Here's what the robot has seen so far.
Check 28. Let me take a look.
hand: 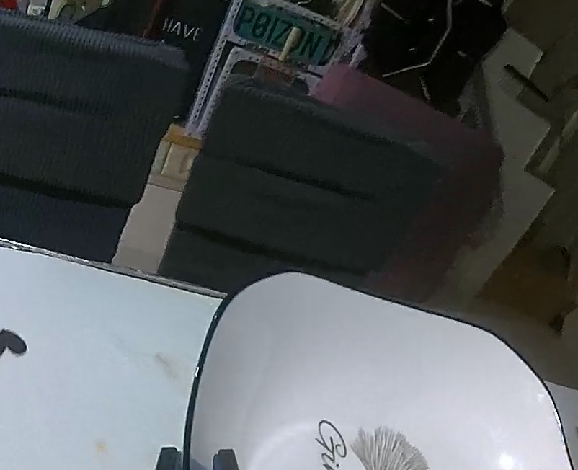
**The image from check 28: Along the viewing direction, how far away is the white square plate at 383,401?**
22 cm

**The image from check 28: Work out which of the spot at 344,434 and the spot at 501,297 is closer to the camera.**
the spot at 344,434

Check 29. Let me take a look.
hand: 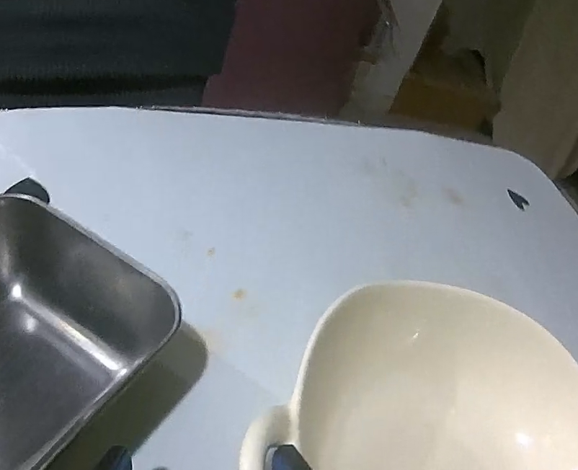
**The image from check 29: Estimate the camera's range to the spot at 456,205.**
43 cm

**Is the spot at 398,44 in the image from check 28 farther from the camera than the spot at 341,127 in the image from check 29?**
yes

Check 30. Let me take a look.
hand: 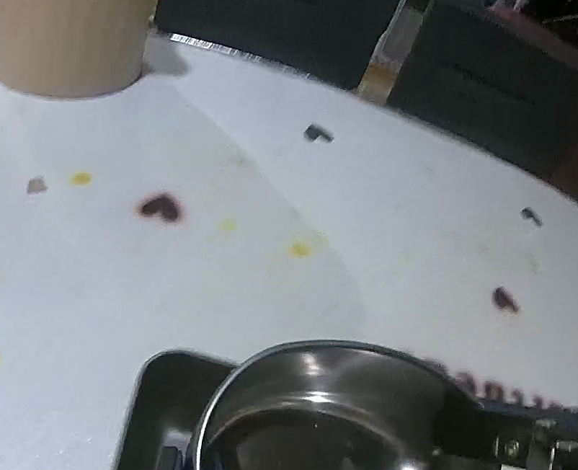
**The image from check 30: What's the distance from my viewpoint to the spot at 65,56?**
40 cm

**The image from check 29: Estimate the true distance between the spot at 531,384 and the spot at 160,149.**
26 cm

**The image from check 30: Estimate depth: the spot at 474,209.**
52 cm

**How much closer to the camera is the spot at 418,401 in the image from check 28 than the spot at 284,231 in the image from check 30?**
16 cm

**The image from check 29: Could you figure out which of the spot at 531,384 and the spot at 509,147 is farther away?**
the spot at 509,147

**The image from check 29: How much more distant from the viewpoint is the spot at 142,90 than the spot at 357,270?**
41 cm

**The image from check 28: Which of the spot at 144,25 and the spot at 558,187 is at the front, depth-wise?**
the spot at 144,25

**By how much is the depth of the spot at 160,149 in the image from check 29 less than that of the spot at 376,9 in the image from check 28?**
138 cm

